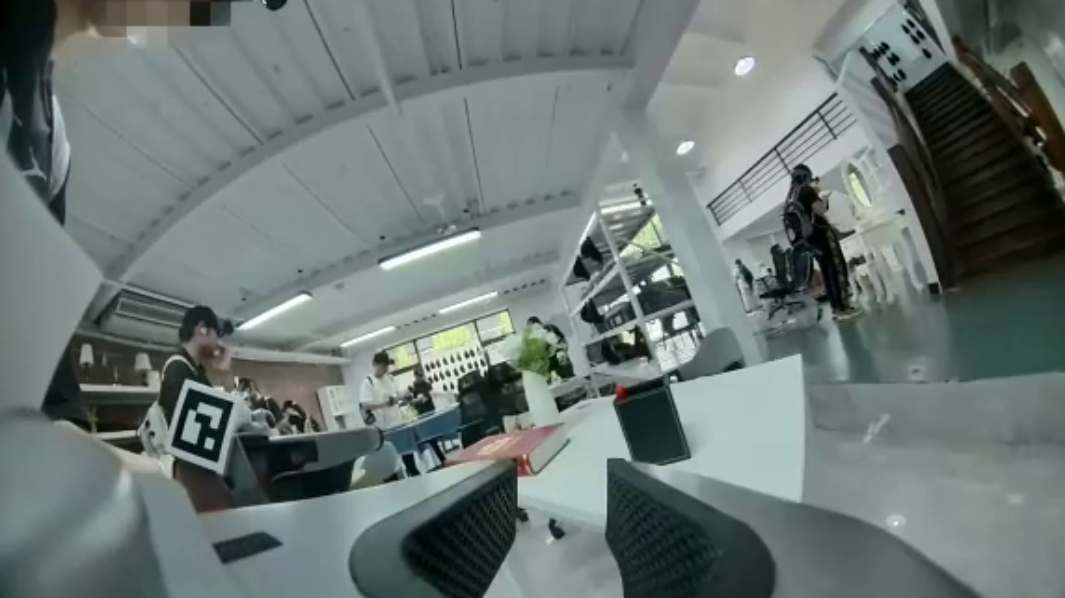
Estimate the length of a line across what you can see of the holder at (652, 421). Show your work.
Actual span: about 8.7 cm
Edge pixels: (621, 433), (678, 415)
Span in pixels = sqrt((678 - 621)^2 + (433 - 415)^2) = 60 px
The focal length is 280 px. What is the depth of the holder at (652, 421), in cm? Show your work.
Depth = focal length * actual span / span in pixels = 280 * 8.7 / 60 = 40.6 cm
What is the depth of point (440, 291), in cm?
455.5
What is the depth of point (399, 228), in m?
2.83
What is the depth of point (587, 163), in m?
2.89
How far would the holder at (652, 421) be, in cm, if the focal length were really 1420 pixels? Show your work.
Depth = focal length * actual span / span in pixels = 1420 * 8.7 / 60 = 205.9 cm
